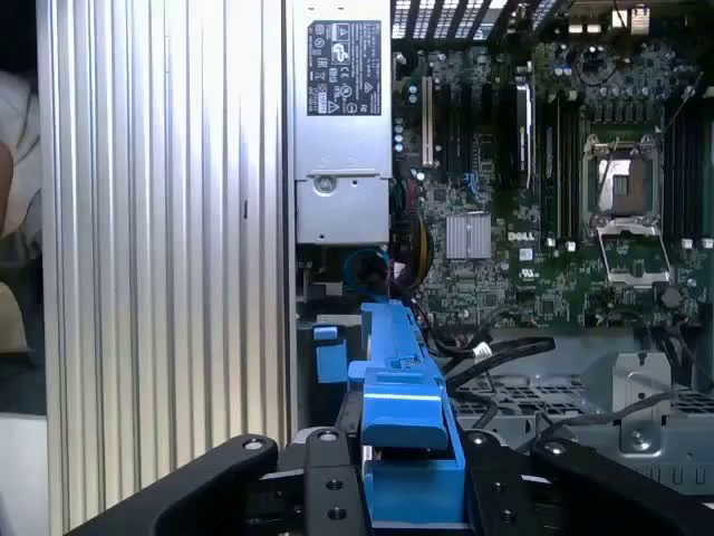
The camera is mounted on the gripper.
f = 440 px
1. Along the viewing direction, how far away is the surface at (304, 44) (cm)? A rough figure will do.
29 centimeters
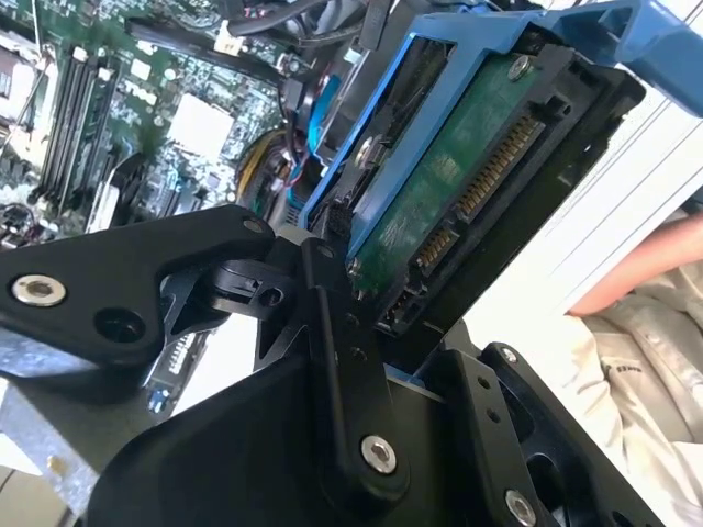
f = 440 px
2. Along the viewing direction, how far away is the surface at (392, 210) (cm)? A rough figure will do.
13 centimeters
